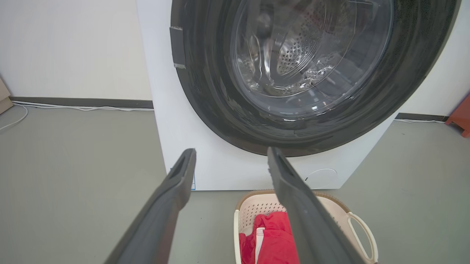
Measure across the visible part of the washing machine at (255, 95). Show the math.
Real span ≈ 54.4 cm
Opposite edges: (152, 95), (411, 95)
Span in the image = 411 − 152 = 259 px
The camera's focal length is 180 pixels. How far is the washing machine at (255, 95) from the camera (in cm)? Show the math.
Distance from the camera = focal length × real span / span in the image = 180 × 54.4 / 259 = 37.8 cm
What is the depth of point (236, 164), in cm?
51.5
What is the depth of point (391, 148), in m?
0.87
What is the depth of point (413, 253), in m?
0.49
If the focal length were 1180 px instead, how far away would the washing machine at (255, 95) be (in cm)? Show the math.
Distance from the camera = focal length × real span / span in the image = 1180 × 54.4 / 259 = 247.8 cm
